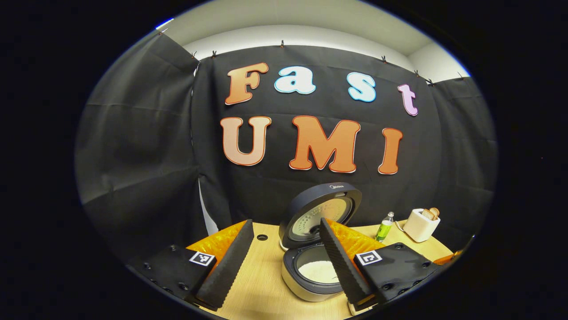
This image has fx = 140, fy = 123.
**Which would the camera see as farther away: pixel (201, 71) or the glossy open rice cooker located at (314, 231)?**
Pixel (201, 71).

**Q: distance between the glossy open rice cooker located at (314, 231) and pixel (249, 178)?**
56.7 cm.

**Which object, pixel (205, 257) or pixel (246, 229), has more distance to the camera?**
Pixel (246, 229).

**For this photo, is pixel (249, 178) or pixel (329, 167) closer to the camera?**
Pixel (329, 167).

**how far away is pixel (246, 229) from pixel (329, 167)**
67.1 cm.

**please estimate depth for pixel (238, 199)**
90.5 cm.

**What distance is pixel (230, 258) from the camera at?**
7.4 cm.

